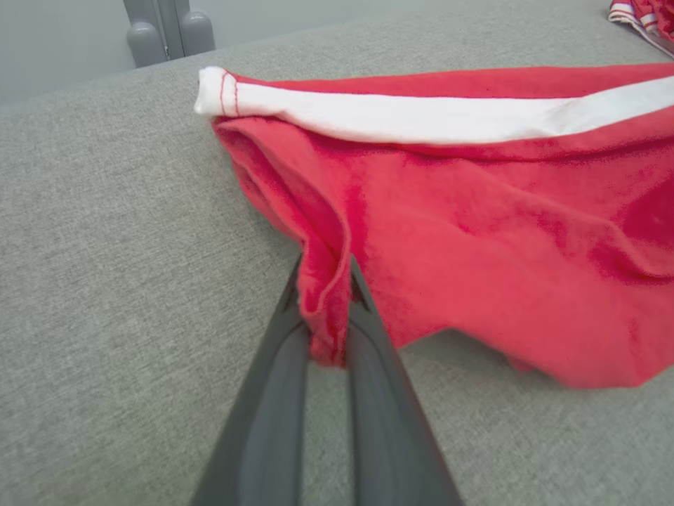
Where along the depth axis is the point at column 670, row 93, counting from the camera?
0.17 m
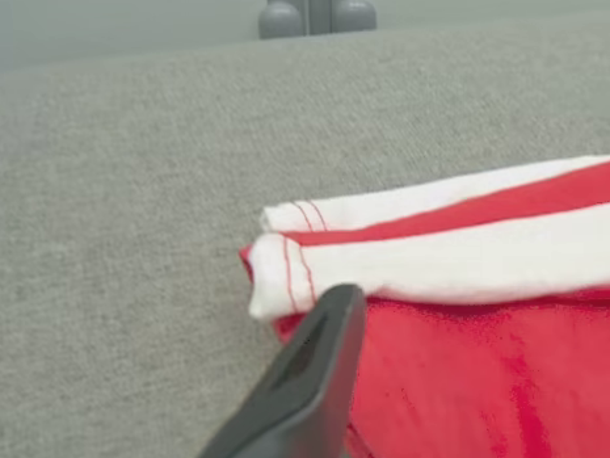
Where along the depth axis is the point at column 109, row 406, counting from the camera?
0.18 m
